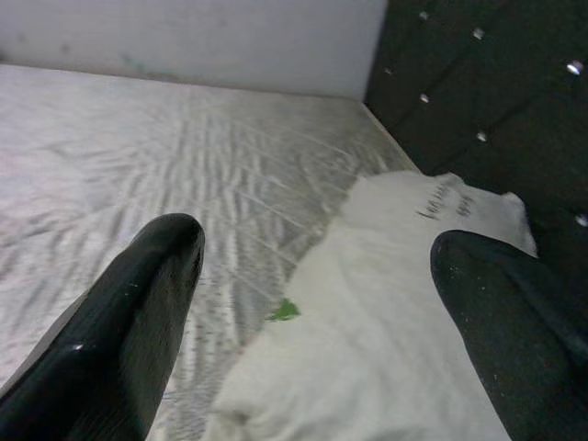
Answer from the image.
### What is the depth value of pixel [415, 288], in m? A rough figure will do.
0.41 metres

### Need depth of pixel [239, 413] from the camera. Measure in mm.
368 millimetres

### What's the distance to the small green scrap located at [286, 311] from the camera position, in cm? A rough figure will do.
42 centimetres

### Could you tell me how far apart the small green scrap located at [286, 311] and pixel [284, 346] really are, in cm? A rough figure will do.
5 centimetres

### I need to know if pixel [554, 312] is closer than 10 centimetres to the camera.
yes

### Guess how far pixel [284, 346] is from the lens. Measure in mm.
382 millimetres

